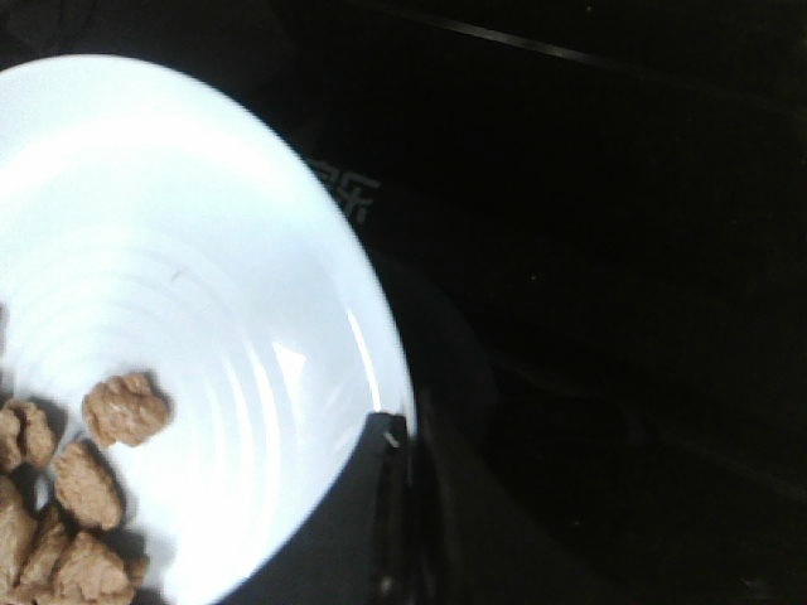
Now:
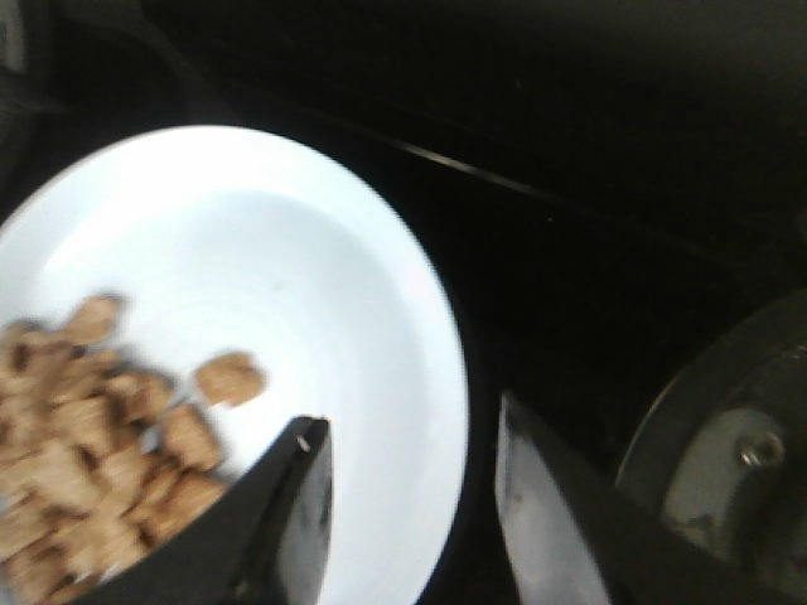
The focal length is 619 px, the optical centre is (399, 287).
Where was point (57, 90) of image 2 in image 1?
out of view
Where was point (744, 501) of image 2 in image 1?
out of view
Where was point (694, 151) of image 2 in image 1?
out of view
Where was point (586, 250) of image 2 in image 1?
out of view
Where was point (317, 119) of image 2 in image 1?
out of view
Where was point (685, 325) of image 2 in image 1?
out of view
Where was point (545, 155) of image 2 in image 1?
out of view
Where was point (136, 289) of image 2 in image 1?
out of view
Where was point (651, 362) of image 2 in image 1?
out of view
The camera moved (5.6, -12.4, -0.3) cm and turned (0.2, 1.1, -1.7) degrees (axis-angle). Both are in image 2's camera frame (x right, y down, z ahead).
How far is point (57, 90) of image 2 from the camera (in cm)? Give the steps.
In image 1: out of view, so can't triangulate
Depth by eye ≈ 24.8 cm
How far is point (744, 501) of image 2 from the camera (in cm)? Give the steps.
In image 1: out of view, so can't triangulate
Depth by eye ≈ 15.4 cm
